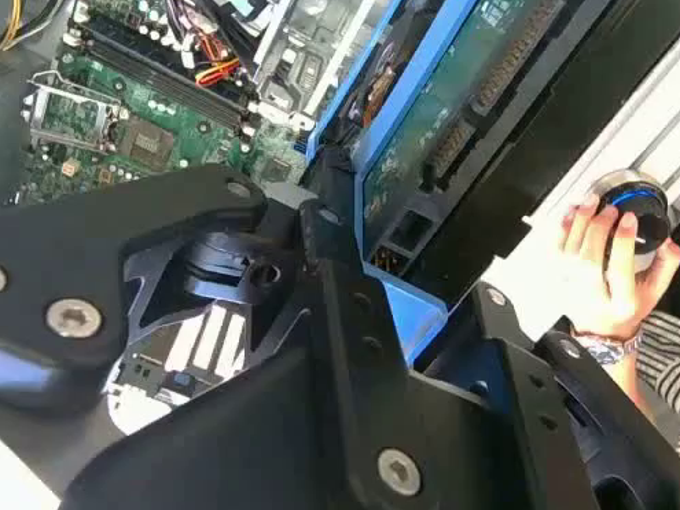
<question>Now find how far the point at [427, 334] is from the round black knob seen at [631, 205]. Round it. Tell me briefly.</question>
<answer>About 42 centimetres.</answer>
